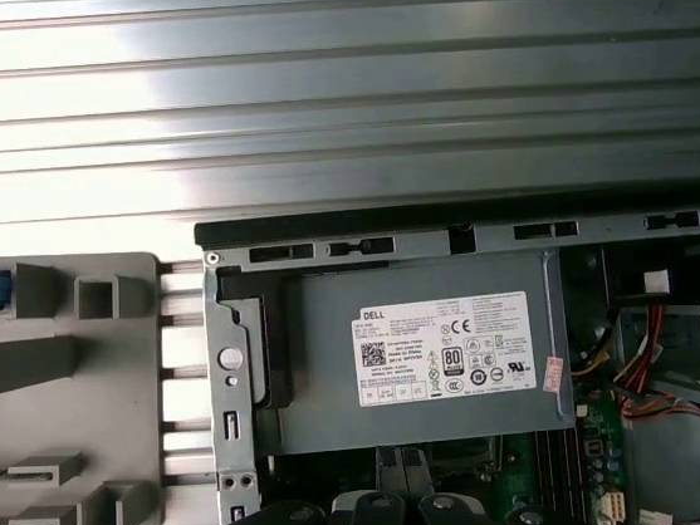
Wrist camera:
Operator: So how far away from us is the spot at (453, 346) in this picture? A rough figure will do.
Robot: Depth: 0.21 m.
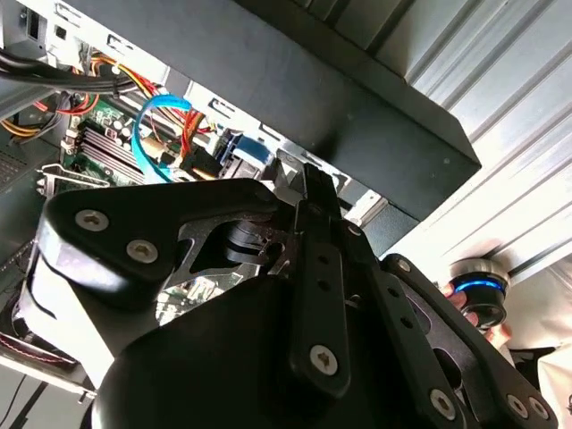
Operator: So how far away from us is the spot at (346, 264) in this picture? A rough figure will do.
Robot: Depth: 0.11 m.
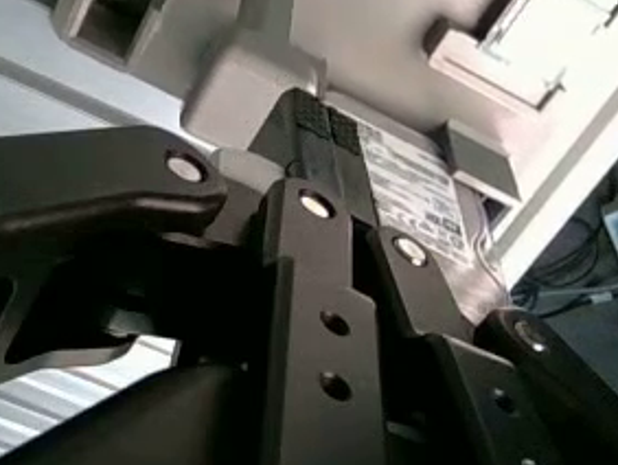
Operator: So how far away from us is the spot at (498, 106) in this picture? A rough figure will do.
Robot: Depth: 0.38 m.
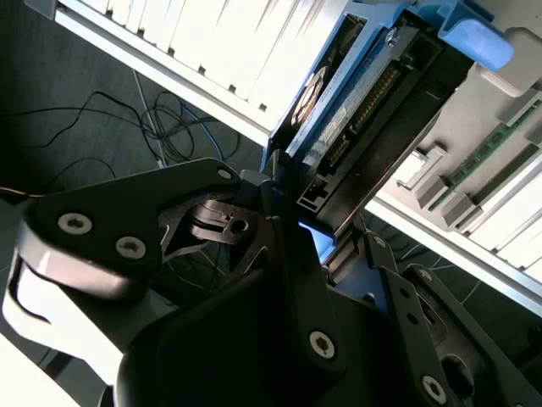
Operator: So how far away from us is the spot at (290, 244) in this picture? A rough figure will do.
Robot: Depth: 0.09 m.
